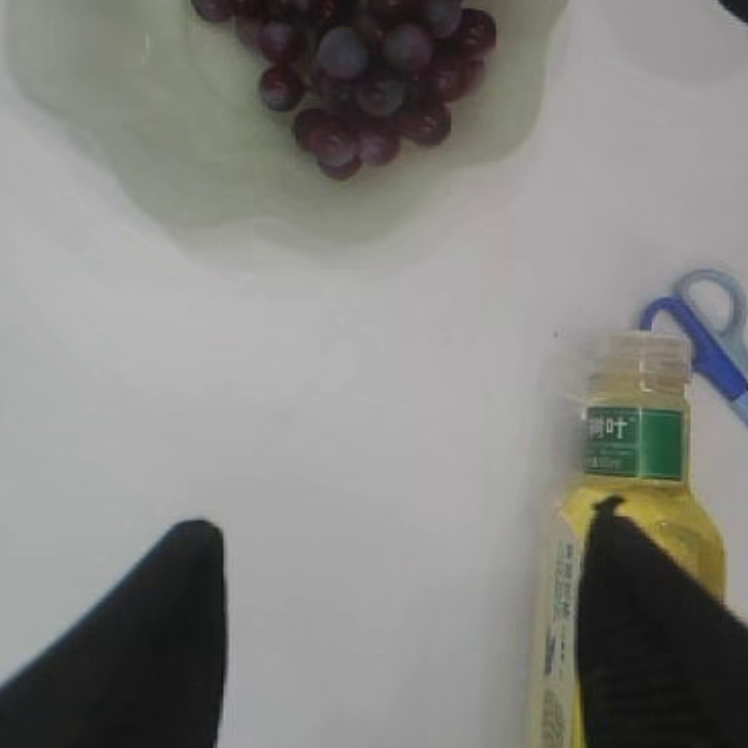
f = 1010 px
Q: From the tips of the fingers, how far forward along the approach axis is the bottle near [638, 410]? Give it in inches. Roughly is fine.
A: That'd be 10 inches.
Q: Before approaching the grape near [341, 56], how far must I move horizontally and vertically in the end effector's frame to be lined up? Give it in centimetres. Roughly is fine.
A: The in-plane displacement from the gripper axis to the grape near [341, 56] amounts to 2 centimetres to the left and 3 centimetres up.
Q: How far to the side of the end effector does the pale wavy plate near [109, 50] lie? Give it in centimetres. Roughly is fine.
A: Maybe 12 centimetres to the left.
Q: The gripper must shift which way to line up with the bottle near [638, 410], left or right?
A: right
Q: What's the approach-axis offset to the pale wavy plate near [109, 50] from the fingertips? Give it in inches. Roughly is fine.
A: Close to 13 inches.
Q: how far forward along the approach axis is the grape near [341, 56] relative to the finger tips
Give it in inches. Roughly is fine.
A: 11 inches more.
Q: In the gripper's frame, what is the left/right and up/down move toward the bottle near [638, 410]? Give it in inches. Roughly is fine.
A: The in-plane displacement from the gripper axis to the bottle near [638, 410] amounts to 4 inches to the right and 4 inches down.
